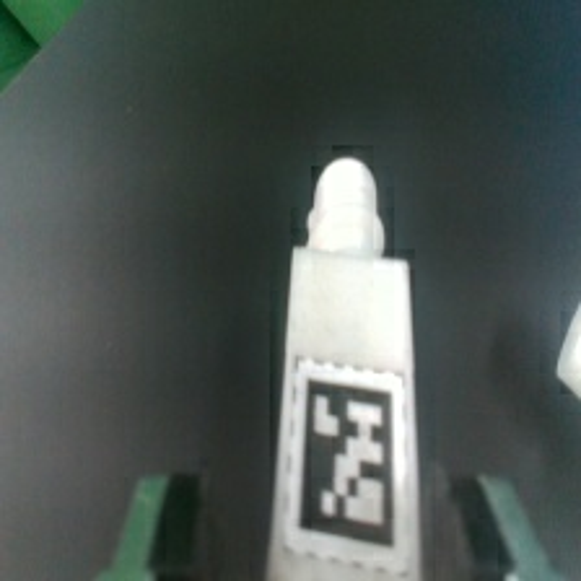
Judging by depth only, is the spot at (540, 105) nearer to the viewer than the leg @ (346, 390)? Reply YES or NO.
NO
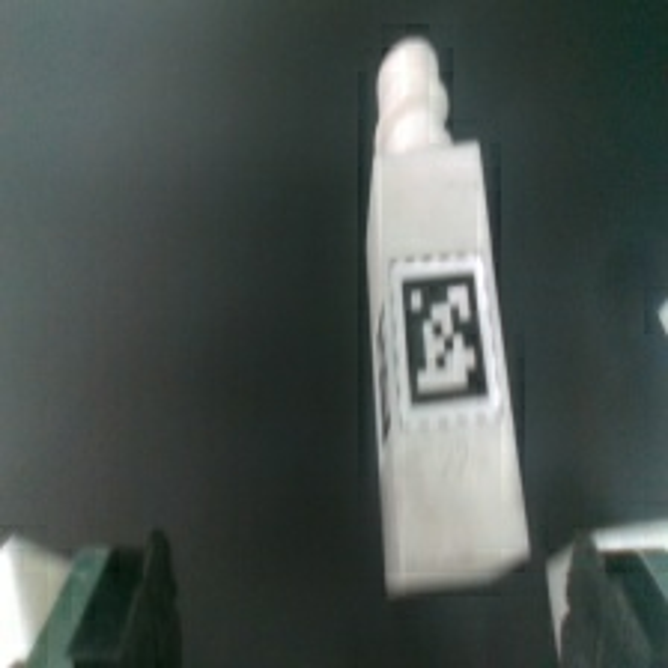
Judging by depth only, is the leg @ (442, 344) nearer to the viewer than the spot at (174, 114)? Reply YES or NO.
YES
